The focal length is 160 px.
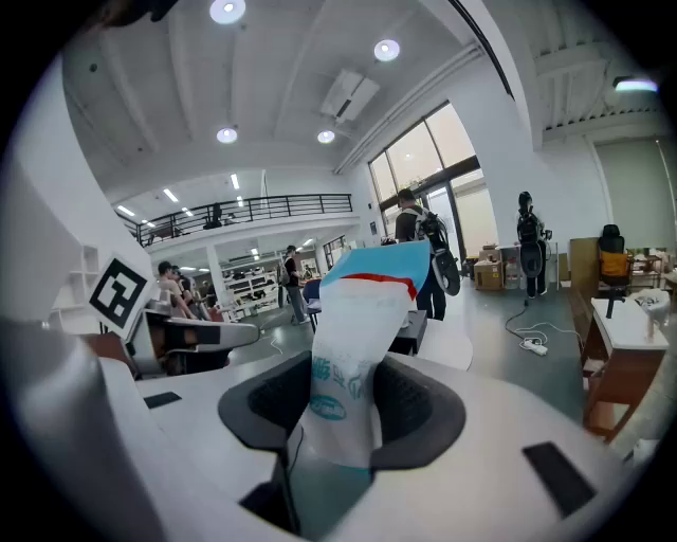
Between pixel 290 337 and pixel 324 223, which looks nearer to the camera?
pixel 290 337

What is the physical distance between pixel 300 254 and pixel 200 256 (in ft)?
13.947

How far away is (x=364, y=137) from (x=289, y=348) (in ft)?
20.198

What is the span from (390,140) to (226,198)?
5997mm

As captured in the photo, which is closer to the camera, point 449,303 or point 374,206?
point 449,303

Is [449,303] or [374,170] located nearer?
[449,303]

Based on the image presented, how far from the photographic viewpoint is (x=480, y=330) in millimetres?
1475

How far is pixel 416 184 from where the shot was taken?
4.187 metres

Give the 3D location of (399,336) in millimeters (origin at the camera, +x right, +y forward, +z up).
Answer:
(222, 581, -244)

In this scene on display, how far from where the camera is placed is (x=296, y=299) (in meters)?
3.245

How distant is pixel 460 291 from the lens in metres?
2.738

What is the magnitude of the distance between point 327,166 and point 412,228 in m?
5.861

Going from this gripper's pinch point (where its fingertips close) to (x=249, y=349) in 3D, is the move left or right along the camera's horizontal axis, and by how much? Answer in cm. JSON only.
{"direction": "left", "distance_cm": 158.2}

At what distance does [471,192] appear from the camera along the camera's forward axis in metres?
3.020

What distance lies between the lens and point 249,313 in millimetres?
4475

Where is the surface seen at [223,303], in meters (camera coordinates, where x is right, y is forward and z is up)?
(-3.289, 3.842, -0.837)

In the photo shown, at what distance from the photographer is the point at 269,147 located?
4527mm

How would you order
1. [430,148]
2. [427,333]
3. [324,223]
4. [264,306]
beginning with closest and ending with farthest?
[427,333] < [430,148] < [264,306] < [324,223]

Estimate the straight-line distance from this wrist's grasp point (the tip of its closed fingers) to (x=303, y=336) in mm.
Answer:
2699

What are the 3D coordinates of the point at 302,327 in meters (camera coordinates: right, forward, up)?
(-0.759, 2.911, -1.033)

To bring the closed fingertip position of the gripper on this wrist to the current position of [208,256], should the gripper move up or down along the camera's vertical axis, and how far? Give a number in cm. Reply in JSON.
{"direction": "up", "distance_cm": 53.3}

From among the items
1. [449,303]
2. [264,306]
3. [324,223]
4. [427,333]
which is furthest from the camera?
[324,223]

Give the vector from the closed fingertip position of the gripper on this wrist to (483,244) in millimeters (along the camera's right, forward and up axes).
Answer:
(3367, 2940, 746)

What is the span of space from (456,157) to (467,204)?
125.3 cm

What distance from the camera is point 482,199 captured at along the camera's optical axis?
9.305ft

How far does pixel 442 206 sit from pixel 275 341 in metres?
5.076

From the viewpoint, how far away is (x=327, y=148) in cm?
550.9
